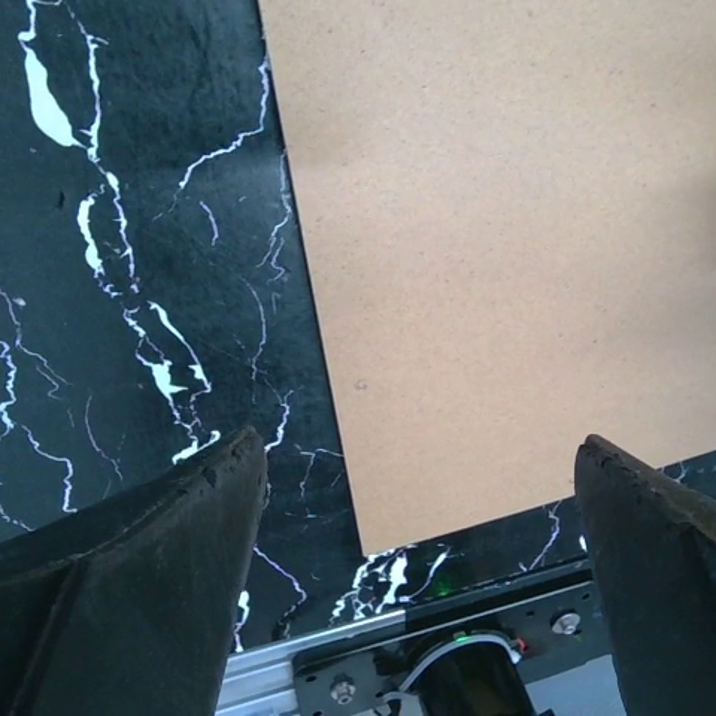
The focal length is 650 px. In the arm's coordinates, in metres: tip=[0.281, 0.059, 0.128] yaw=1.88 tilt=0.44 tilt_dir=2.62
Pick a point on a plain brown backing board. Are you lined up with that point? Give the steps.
Plain brown backing board: pixel (582, 167)
Spot straight below the gripper: (324, 255)
Offset right in the picture ≈ 0.103 m
Offset up in the picture ≈ 0.023 m
Picture right, in the arm's axes = (cos(yaw), sin(yaw)) = (cos(1.88), sin(1.88)) = (-0.304, 0.953)
Picture up, in the arm's axes = (-sin(yaw), cos(yaw)) = (-0.953, -0.304)
Move = offset right × picture right + offset up × picture up = 0.103 × (-0.304, 0.953) + 0.023 × (-0.953, -0.304) = (-0.053, 0.091) m
New position = tip + move = (0.281, 0.059) + (-0.053, 0.091) = (0.228, 0.150) m
Distance to move = √((-0.053)² + 0.091²) = 0.105 m
Lined up (within 0.02 m)? 0.105 ≥ 0.02, so no
